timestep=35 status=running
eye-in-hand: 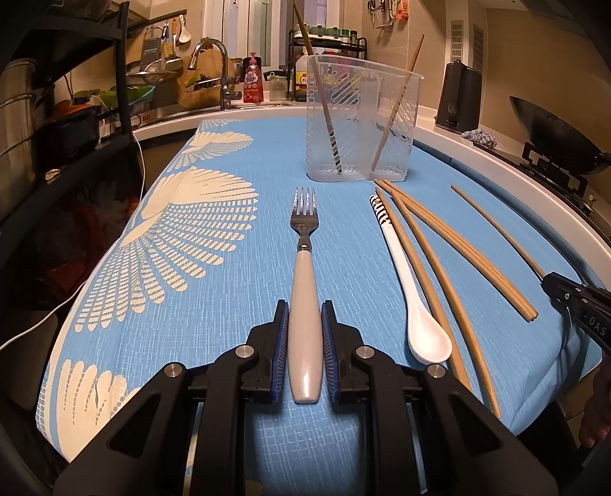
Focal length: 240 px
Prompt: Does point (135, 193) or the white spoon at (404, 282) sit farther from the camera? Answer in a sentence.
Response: Between the white spoon at (404, 282) and point (135, 193), the one that lies farther from the camera is point (135, 193).

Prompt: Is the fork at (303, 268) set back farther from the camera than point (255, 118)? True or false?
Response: false

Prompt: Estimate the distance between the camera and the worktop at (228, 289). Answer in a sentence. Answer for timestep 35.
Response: From where the picture was taken, the worktop at (228, 289) is about 0.142 m away.

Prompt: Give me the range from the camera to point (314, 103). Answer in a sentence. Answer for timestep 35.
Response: The depth of point (314, 103) is 0.225 m.

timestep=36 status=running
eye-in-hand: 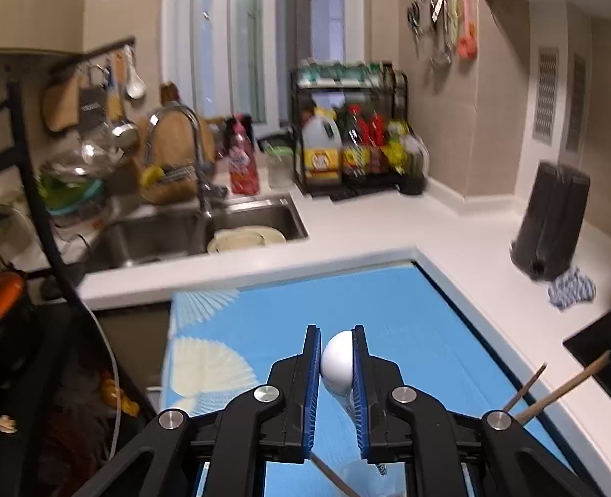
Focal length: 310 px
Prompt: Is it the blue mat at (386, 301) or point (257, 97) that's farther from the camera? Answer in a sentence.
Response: Of the pair the blue mat at (386, 301) and point (257, 97), the one farther out is point (257, 97).

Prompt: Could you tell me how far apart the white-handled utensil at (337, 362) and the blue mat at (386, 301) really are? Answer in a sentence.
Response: Going straight from the white-handled utensil at (337, 362) to the blue mat at (386, 301) covers 0.500 m.

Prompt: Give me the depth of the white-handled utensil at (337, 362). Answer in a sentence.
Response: Along the camera's viewing axis, the white-handled utensil at (337, 362) is 0.112 m out.

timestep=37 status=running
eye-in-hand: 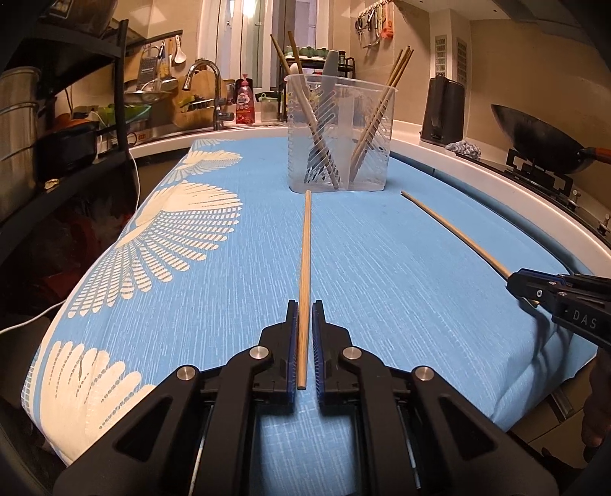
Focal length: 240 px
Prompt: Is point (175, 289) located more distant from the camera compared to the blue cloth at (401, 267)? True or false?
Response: false

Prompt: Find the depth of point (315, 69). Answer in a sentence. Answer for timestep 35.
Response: The estimated depth of point (315, 69) from the camera is 0.198 m.

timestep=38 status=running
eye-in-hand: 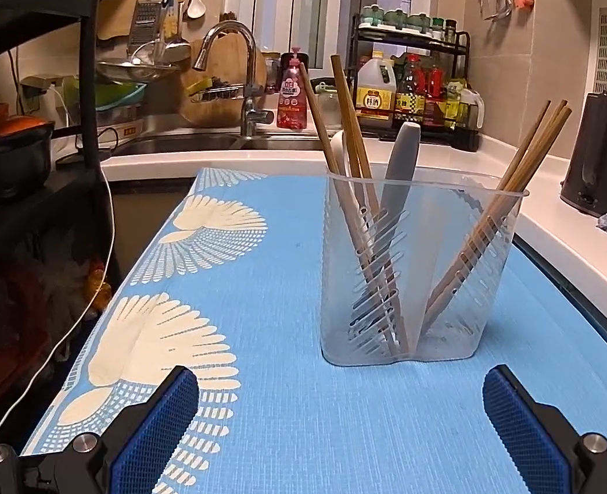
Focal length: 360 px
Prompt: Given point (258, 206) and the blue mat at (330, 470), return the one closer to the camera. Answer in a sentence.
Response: Of point (258, 206) and the blue mat at (330, 470), the shallower in depth is the blue mat at (330, 470).

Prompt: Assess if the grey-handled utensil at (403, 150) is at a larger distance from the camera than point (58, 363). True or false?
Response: false

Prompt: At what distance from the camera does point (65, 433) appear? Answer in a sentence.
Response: Relative to the camera, point (65, 433) sits at a depth of 0.194 m.

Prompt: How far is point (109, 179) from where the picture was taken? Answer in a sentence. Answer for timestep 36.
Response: Looking through the camera, point (109, 179) is about 0.950 m away.

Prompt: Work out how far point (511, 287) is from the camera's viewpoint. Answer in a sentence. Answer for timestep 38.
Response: In camera coordinates, point (511, 287) has a depth of 0.384 m.

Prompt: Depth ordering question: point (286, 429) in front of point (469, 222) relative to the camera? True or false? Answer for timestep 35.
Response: true

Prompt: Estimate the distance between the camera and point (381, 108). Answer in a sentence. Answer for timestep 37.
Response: The photo places point (381, 108) at a depth of 0.264 m.

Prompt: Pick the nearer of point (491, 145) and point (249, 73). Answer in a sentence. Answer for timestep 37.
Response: Looking at point (491, 145) and point (249, 73), what sits nearer the lens is point (491, 145).

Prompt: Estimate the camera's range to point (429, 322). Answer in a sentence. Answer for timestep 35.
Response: The depth of point (429, 322) is 0.111 m.

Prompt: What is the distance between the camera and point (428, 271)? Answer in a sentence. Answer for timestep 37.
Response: The depth at point (428, 271) is 0.165 m.

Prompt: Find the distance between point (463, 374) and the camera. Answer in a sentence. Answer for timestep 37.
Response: Point (463, 374) lies at roughly 0.089 m from the camera.

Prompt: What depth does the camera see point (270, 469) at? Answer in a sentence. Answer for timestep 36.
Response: In camera coordinates, point (270, 469) has a depth of 0.320 m.

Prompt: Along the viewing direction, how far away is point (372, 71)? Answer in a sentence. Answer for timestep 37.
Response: The estimated depth of point (372, 71) from the camera is 0.879 m.

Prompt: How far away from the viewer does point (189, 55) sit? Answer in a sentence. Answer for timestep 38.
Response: Looking through the camera, point (189, 55) is about 1.054 m away.

